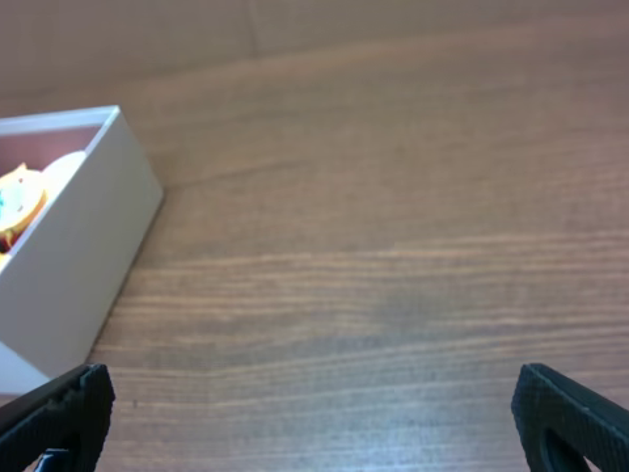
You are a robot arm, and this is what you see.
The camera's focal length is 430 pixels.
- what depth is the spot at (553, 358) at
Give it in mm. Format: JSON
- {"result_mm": 236}
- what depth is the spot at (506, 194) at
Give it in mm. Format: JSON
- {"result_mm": 331}
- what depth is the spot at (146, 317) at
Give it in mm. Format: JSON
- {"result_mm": 297}
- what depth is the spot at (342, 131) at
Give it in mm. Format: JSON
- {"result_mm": 427}
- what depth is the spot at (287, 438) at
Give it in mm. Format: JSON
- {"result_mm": 227}
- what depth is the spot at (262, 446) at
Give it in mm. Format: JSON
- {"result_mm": 226}
